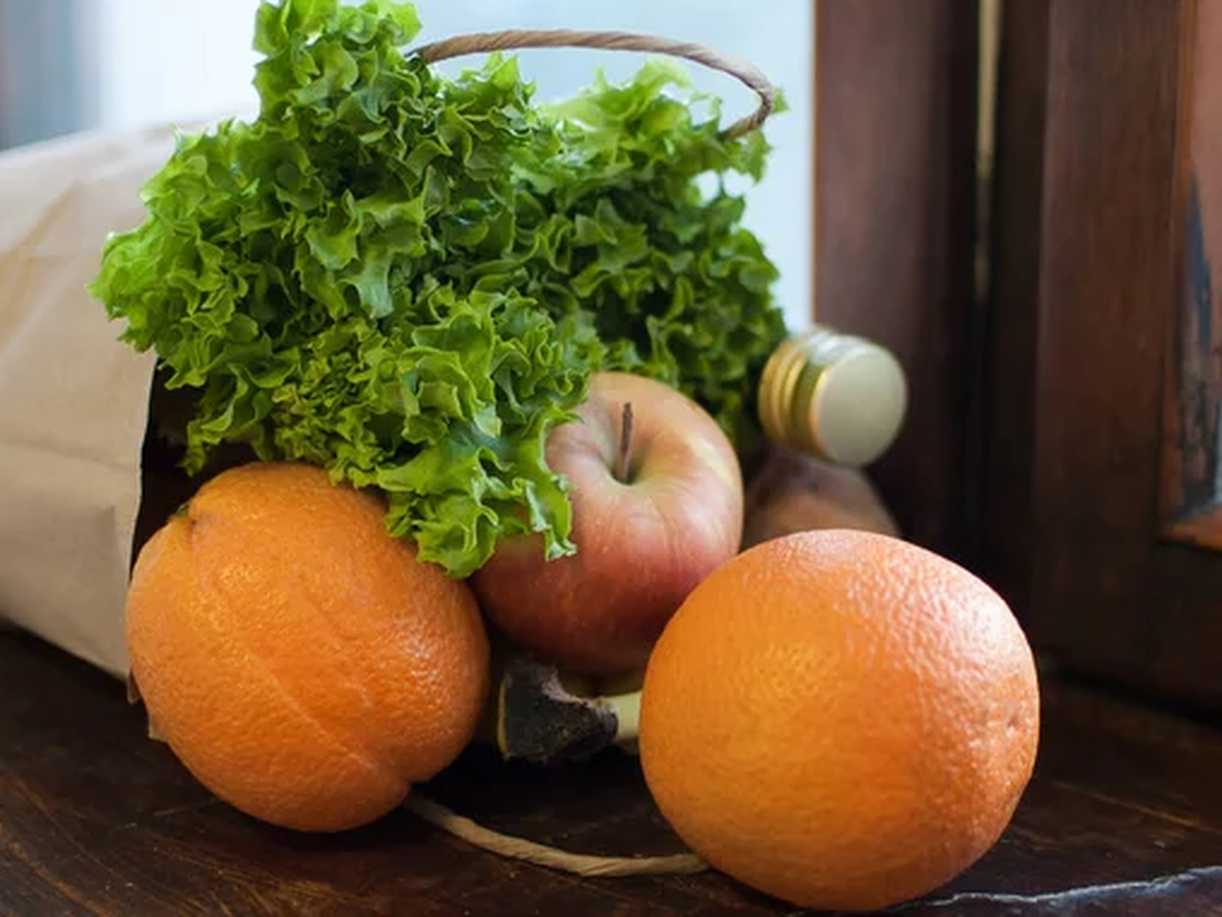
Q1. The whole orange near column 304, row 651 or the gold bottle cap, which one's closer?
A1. the whole orange

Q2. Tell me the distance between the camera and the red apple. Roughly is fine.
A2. roughly 58 cm

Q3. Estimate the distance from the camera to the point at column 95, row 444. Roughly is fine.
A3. roughly 62 cm

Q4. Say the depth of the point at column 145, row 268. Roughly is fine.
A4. roughly 58 cm

